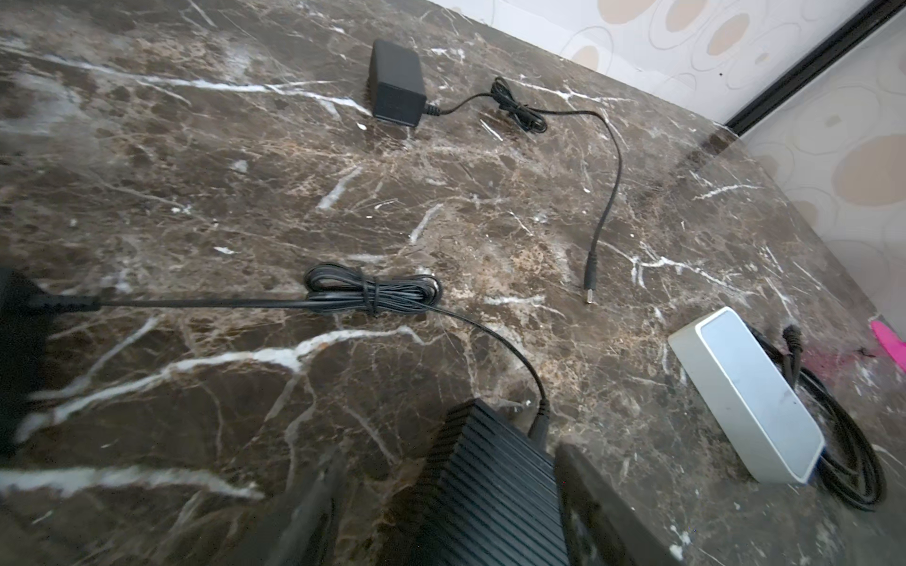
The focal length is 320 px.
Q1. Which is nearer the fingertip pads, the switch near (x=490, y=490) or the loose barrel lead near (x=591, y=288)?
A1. switch

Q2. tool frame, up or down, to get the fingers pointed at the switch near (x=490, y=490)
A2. down

